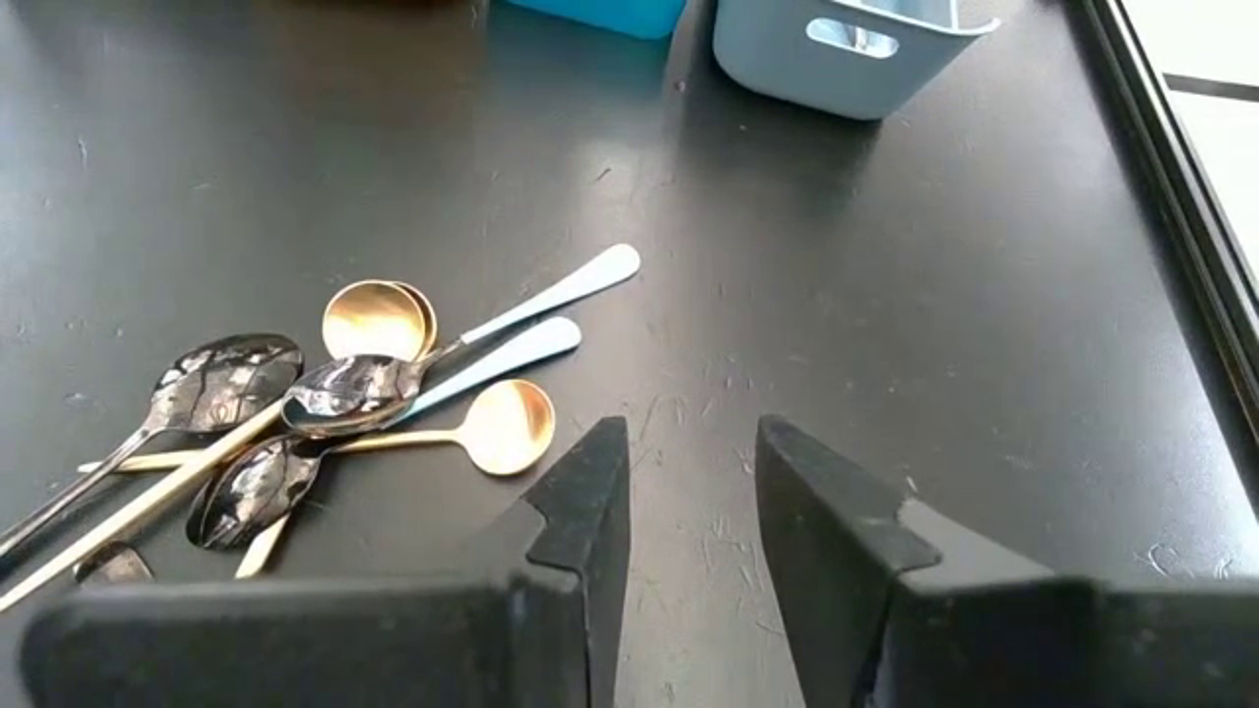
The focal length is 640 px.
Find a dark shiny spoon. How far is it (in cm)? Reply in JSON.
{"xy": [260, 488], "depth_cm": 23.5}
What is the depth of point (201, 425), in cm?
24.3
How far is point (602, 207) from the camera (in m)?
0.327
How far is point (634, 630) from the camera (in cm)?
25.0
